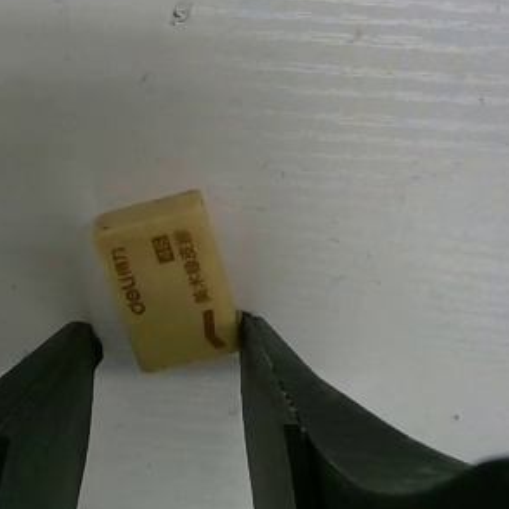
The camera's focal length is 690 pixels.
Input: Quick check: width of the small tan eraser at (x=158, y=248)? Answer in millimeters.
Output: 23 mm
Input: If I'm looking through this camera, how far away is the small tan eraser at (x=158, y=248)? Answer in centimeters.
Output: 13.7 cm
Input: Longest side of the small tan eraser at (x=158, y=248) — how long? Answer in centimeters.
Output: 3.6 cm
